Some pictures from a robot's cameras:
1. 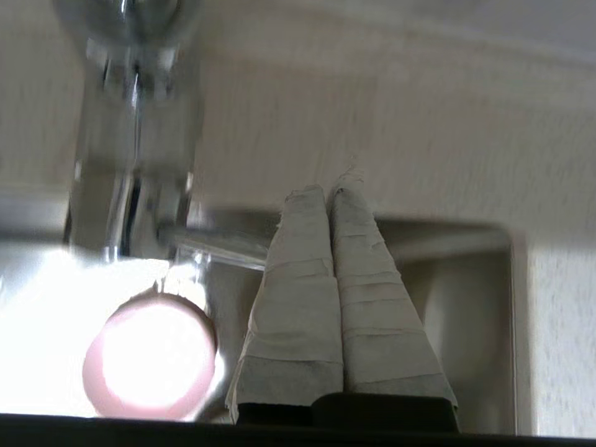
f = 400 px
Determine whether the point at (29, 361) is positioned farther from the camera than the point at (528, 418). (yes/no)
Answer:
yes
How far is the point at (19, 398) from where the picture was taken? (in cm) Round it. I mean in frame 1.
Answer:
40 cm
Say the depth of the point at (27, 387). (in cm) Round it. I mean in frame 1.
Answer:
40 cm
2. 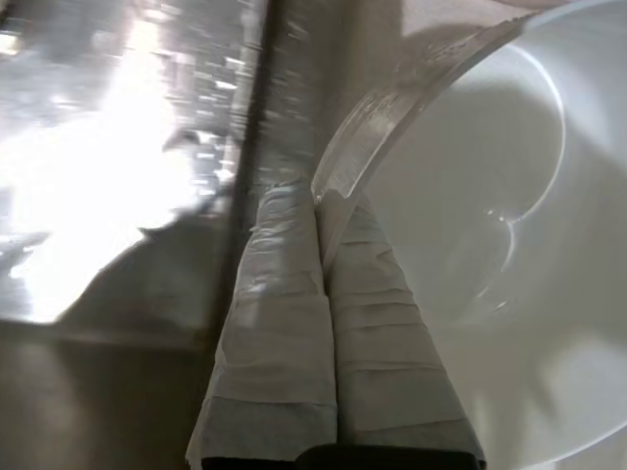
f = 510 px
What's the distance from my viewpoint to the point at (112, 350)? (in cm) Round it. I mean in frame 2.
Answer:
42 cm
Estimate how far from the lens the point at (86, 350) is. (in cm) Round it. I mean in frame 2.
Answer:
41 cm
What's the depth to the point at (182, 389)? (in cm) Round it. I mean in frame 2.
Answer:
40 cm
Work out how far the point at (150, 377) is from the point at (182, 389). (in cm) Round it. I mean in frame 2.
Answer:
3 cm
